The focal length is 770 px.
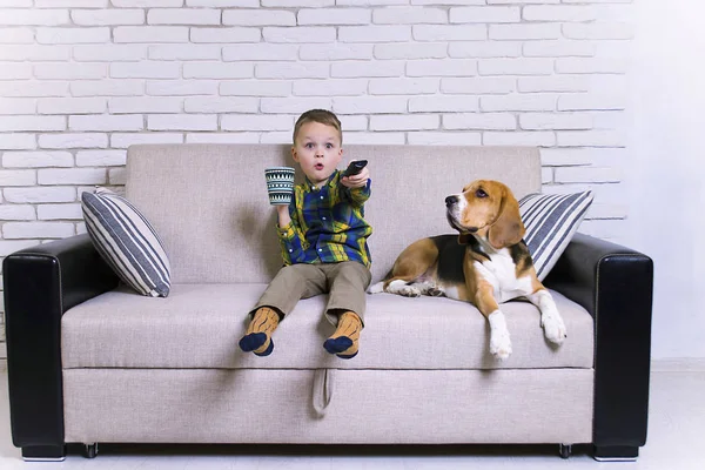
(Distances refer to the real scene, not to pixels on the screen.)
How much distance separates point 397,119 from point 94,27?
4.69 ft

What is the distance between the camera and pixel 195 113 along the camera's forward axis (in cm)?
353

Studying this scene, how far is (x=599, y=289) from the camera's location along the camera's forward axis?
2.43 metres

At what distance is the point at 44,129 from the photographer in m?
3.53

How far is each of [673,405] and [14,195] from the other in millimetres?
2991

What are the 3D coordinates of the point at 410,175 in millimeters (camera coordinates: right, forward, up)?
(234, 3117, 239)

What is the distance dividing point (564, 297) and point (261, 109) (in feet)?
5.36

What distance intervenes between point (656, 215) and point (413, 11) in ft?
4.81

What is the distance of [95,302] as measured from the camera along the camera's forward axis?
8.42 feet

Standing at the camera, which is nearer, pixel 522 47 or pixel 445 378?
pixel 445 378

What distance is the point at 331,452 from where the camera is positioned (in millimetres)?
2559

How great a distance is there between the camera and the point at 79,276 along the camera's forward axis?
2.57m

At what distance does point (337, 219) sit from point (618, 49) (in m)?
1.60

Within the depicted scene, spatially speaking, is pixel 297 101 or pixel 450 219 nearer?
pixel 450 219

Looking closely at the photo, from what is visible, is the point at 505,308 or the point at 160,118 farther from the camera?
the point at 160,118

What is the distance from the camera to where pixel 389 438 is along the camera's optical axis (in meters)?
2.43

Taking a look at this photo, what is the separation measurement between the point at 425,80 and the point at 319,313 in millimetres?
1494

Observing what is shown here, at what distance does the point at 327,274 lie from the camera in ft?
9.24

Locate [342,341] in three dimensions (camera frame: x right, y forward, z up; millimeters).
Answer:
(-28, 2205, -303)

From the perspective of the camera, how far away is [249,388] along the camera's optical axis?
241cm

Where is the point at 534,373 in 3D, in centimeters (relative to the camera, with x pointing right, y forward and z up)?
(56, 240, -43)
